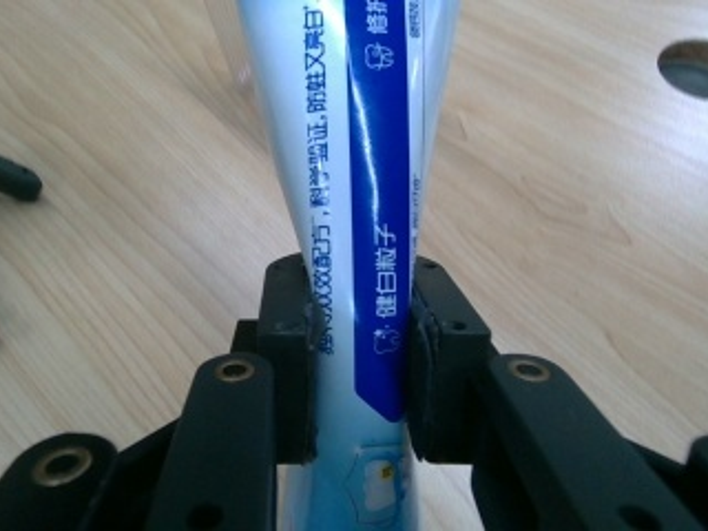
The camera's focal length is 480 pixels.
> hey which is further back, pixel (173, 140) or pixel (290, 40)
pixel (173, 140)
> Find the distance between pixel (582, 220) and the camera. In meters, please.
0.258
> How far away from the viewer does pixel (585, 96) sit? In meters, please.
0.296
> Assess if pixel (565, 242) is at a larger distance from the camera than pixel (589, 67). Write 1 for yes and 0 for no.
0
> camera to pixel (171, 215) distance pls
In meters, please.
0.260
